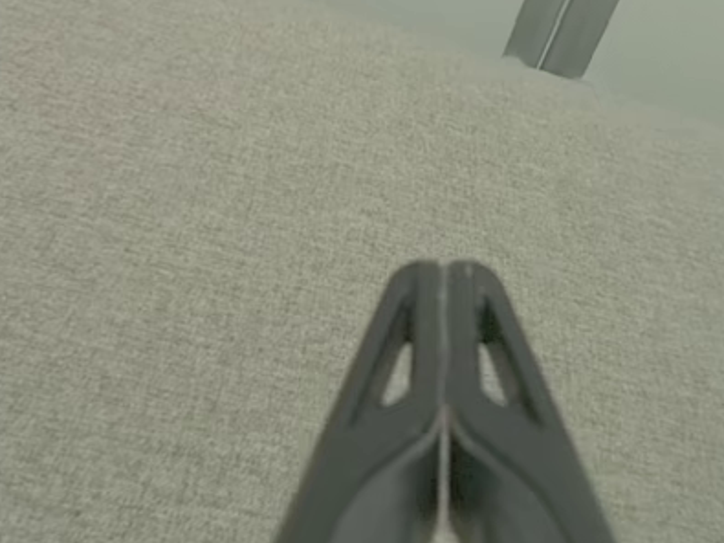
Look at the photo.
**Can you estimate how far the point at column 307, row 380 is from the point at column 164, row 452? (Unit: cm) No need to be exact. Say it as you would aloud.**
Four centimetres

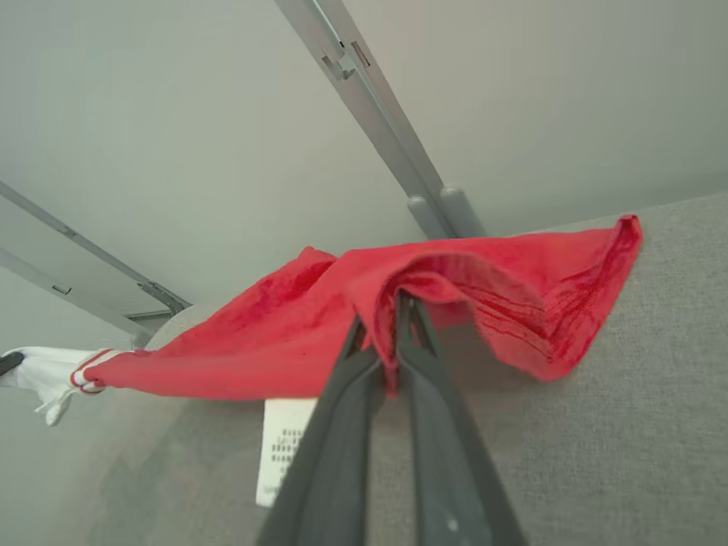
**Can you estimate how far the point at column 723, row 409 is from the point at column 618, row 528? (Unit: cm) No need to be exact. Say it as you would aloud.**
Eight centimetres

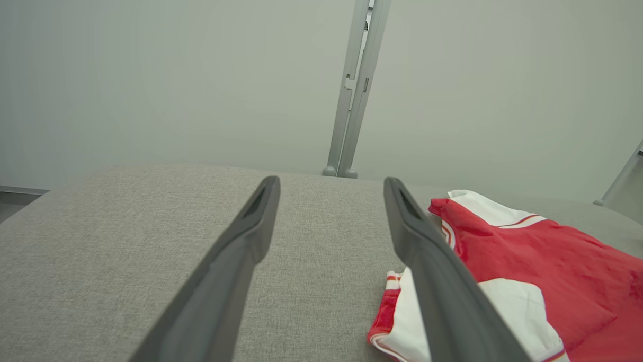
**Can you estimate how far the point at column 254, row 296 is from the point at column 204, row 159? (Unit: cm) No need to be exact. Say it as you would aloud.**
Fifty-nine centimetres

